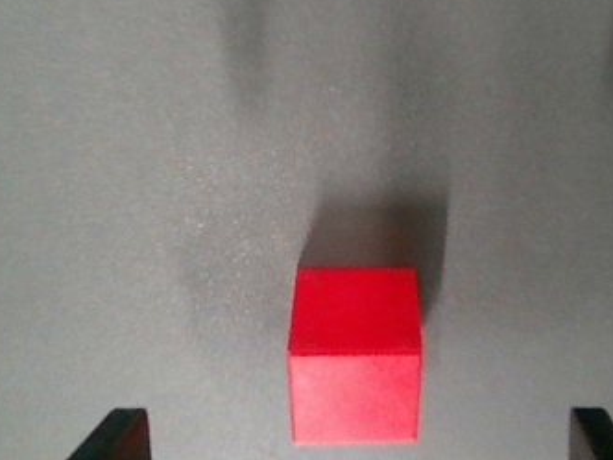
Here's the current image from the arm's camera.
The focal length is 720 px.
Tip to tip, the red cube measures about 47 millimeters.
